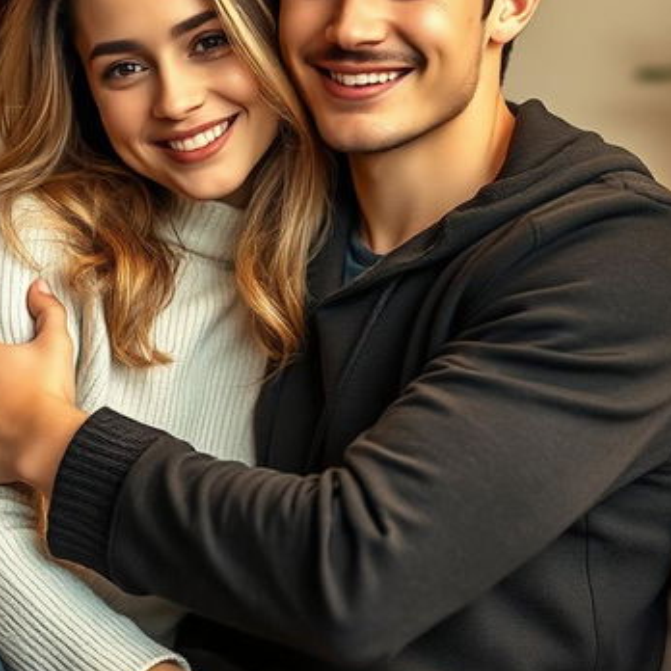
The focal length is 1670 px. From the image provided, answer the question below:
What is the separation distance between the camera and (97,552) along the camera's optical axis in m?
1.28

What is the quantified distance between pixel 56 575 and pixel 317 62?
50cm

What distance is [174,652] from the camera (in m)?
1.42

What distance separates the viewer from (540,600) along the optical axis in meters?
1.29

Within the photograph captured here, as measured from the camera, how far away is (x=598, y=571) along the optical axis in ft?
4.28

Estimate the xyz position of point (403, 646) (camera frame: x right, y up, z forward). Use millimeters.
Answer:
(51, -233, 1258)

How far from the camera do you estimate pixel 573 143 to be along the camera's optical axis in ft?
4.62

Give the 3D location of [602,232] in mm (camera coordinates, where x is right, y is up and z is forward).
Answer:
(202, 78, 1275)

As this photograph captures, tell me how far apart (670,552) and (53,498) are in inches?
19.3

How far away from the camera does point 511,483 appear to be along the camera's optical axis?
117 centimetres

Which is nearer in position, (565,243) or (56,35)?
(565,243)

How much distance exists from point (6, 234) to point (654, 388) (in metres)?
0.62

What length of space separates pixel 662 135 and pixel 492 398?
278 cm

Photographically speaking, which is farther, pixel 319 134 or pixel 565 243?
pixel 319 134

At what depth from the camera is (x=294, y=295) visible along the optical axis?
1517mm

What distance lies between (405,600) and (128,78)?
0.62 m

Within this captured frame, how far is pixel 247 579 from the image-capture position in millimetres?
1201

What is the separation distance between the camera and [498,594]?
1.29m

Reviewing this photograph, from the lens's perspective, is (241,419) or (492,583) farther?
(241,419)

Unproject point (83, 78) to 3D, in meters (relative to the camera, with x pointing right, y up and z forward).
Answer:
(-0.25, 0.25, 1.65)

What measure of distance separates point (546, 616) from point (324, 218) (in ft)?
1.52
